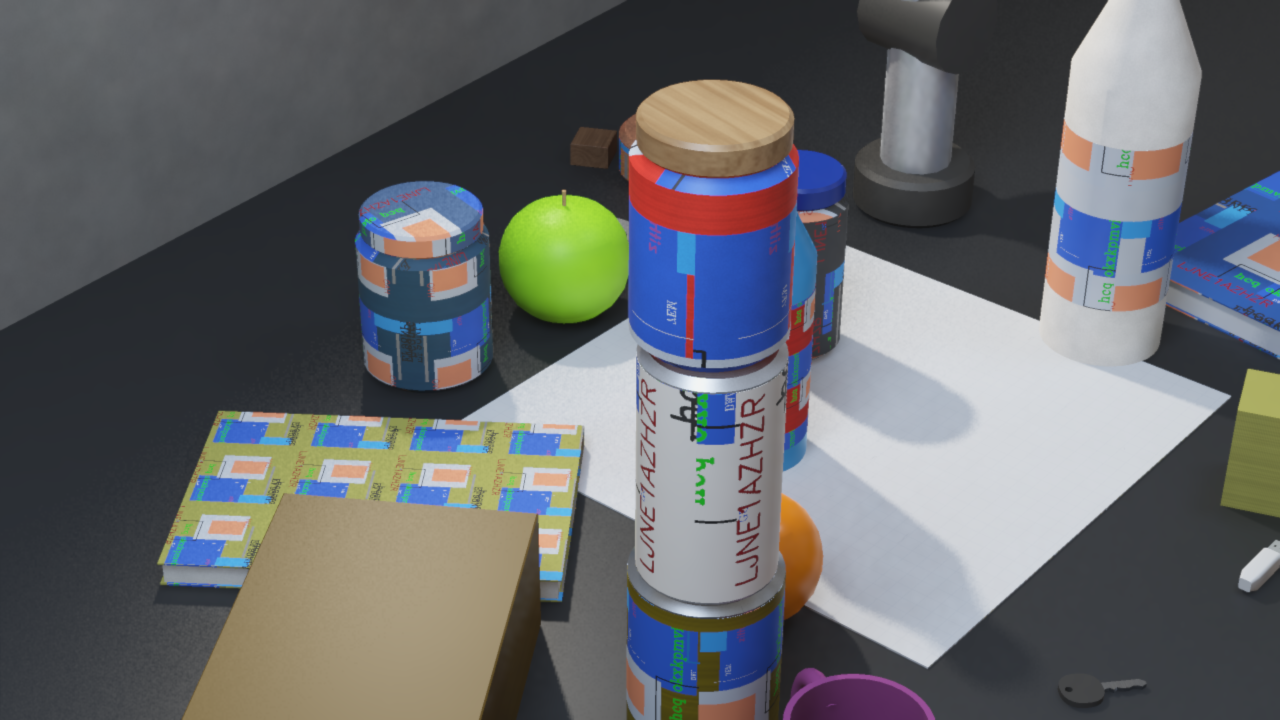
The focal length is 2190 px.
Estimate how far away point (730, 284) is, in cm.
90.0
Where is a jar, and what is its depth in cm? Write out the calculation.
Pixel: (424, 286)
Edge pixels: (418, 181), (432, 392)
Apparent span = √((432 − 418)² + (392 − 181)²) = 211 px
True span ≈ 12.8 cm
Distance = focal length × true span ÷ apparent span = 2190 × 12.8 ÷ 211 = 132.9 cm
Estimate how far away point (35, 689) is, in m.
1.105
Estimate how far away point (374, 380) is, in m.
1.349
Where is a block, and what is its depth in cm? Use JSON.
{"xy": [593, 147], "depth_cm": 158.3}
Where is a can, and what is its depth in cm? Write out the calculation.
Pixel: (703, 654)
Edge pixels: (627, 632), (782, 634)
Apparent span = √((782 − 627)² + (634 − 632)²) = 155 px
True span ≈ 7.2 cm
Distance = focal length × true span ÷ apparent span = 2190 × 7.2 ÷ 155 = 101.7 cm
